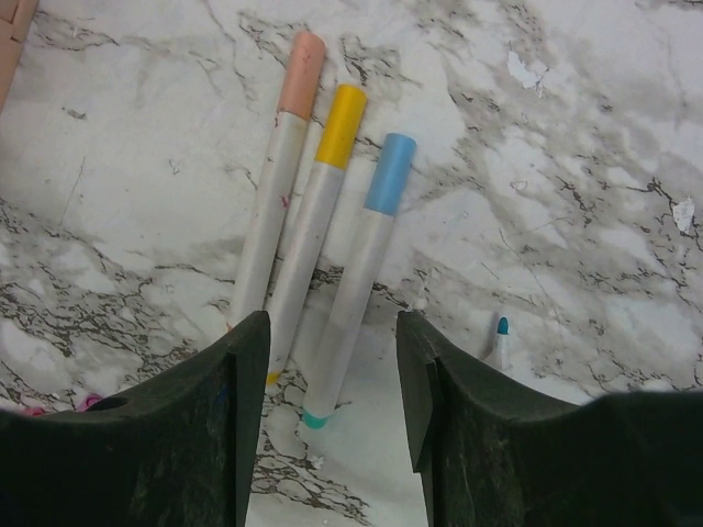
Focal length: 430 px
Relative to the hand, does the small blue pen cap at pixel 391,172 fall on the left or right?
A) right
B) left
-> A
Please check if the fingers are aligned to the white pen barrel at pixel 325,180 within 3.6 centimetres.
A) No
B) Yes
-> B
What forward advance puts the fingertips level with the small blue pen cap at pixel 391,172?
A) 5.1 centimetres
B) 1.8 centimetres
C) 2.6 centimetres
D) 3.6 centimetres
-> A
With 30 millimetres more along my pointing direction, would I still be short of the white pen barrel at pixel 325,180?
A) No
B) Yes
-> B
